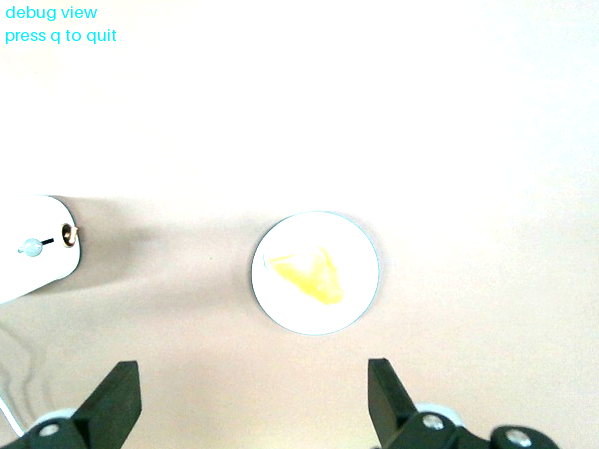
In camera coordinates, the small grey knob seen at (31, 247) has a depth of 48.2 cm.
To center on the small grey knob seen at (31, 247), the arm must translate left.
